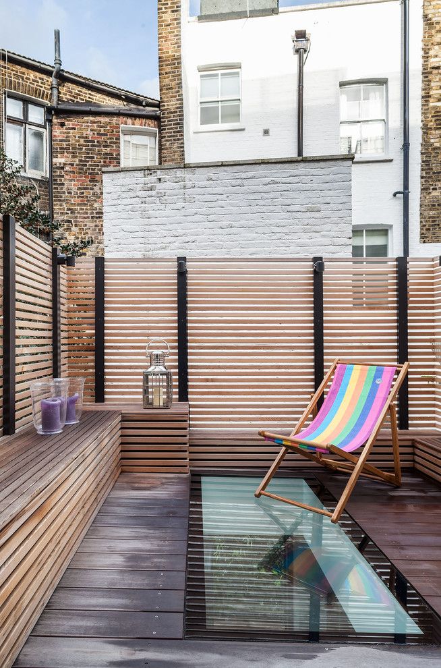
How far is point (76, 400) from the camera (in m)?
3.137
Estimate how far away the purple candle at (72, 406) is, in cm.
312.9
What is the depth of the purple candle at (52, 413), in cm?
280.9
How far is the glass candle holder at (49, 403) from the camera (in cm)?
280.1
